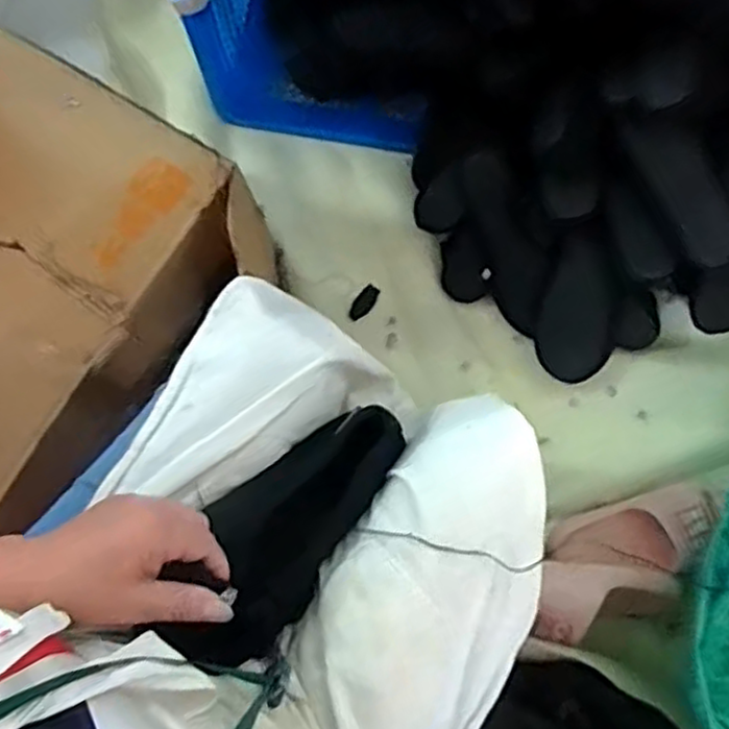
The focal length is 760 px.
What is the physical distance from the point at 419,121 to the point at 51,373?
605 mm

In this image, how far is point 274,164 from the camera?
1060mm

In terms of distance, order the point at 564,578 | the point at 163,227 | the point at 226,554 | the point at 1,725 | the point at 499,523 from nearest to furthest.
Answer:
the point at 1,725 < the point at 226,554 < the point at 499,523 < the point at 163,227 < the point at 564,578

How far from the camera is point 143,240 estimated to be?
0.760 metres

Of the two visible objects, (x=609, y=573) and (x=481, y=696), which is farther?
(x=609, y=573)

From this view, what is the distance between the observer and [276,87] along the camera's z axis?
1057mm

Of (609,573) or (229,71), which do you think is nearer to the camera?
(609,573)

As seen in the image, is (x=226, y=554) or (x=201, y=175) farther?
(x=201, y=175)

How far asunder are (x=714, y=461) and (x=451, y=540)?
0.580 meters

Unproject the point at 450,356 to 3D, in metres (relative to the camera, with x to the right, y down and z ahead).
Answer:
(0.116, -0.011, 1.022)

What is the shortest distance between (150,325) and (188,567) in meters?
0.342

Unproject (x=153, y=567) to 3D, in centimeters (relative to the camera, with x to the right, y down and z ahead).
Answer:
(-13.1, 12.6, 46.9)

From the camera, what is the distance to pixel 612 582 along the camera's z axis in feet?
2.895

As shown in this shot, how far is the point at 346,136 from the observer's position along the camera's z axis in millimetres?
1080

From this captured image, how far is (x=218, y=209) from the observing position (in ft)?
2.534

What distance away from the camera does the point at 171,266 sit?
766 mm

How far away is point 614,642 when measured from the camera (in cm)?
94.4

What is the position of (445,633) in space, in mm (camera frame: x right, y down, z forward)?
(59, 194, 545)

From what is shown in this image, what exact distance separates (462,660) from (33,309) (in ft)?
1.705

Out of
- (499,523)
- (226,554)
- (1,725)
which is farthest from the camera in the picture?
(499,523)

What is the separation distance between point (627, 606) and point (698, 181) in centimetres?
53.1

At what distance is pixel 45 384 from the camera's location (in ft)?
2.471

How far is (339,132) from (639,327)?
0.494m
